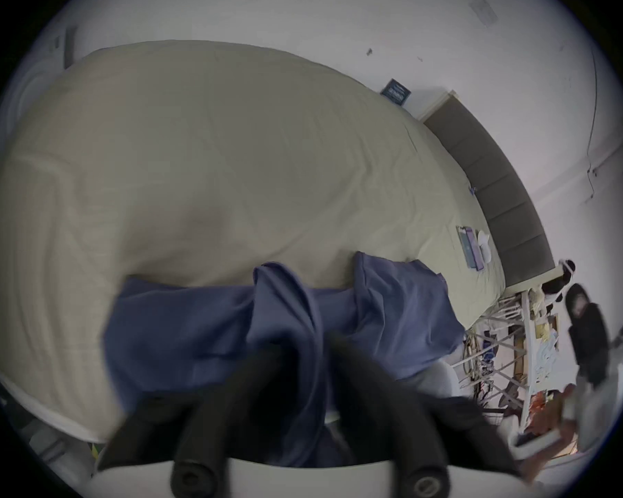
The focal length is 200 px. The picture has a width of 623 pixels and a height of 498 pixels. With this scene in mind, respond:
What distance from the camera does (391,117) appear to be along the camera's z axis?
62.6 centimetres

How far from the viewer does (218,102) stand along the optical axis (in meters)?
0.257

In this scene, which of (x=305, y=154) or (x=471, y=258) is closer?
(x=305, y=154)

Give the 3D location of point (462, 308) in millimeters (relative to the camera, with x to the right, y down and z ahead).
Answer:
(382, 150, 383)

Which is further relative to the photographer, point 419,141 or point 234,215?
point 419,141

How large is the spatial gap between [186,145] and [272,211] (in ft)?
0.508

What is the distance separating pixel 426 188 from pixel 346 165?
306 millimetres

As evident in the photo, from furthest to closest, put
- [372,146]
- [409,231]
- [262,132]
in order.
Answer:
1. [372,146]
2. [409,231]
3. [262,132]

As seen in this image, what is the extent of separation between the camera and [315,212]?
0.848 ft

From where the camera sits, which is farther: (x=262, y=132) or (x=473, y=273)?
(x=473, y=273)

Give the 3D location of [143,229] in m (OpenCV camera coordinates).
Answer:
(-0.171, -0.020, 0.150)

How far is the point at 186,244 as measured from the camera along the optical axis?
169 mm

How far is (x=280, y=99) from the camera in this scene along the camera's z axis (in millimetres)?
336

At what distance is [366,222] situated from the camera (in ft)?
0.985

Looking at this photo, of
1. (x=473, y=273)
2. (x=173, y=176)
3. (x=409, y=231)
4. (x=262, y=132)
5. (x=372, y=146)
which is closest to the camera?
(x=173, y=176)

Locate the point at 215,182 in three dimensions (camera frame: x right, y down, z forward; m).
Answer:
(-0.114, -0.080, 0.207)

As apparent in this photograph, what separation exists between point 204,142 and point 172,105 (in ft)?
0.421

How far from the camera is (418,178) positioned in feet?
1.576

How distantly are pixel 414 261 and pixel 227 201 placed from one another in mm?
300

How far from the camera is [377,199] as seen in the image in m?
0.339

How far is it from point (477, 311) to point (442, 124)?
1.079 meters

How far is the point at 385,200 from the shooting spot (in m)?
0.352

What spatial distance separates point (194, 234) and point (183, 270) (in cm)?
3.9
